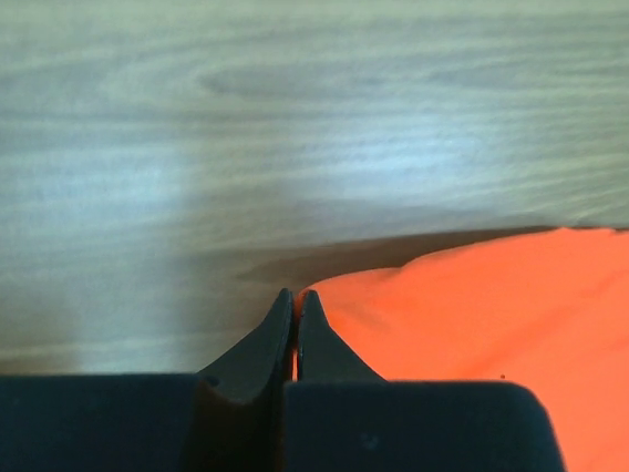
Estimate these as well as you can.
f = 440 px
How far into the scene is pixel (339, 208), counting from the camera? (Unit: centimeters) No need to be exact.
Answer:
22cm
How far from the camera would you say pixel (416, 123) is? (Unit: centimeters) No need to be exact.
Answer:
23cm
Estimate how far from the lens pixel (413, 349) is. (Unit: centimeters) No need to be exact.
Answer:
24cm
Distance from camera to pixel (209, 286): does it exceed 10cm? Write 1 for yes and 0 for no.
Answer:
1
